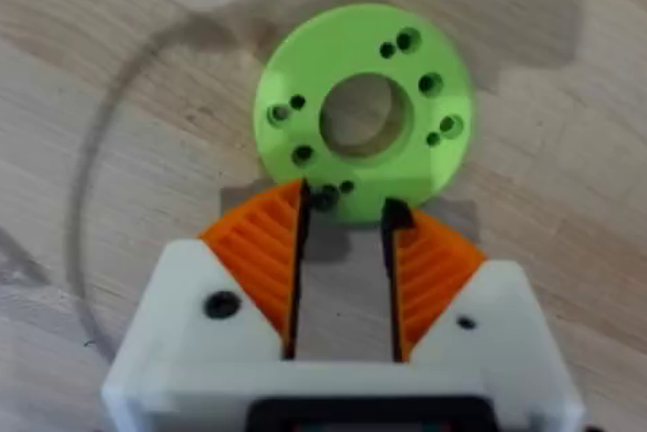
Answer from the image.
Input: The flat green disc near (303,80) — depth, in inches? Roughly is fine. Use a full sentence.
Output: The depth of the flat green disc near (303,80) is 7 in.
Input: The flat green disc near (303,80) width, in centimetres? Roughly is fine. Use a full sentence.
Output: Width-wise, the flat green disc near (303,80) comes in at 9 cm.
